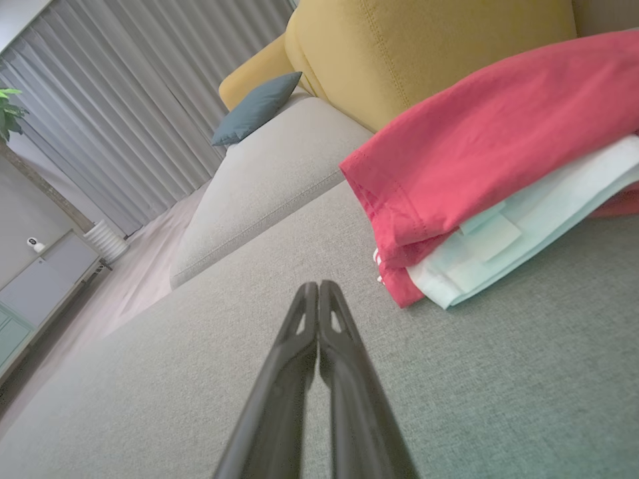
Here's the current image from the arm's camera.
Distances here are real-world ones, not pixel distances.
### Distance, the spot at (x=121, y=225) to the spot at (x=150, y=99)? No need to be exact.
5 feet

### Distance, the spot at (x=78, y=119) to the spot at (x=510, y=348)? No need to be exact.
14 feet

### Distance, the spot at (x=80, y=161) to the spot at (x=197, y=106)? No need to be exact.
5 feet

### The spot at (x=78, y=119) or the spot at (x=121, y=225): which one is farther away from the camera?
the spot at (x=121, y=225)

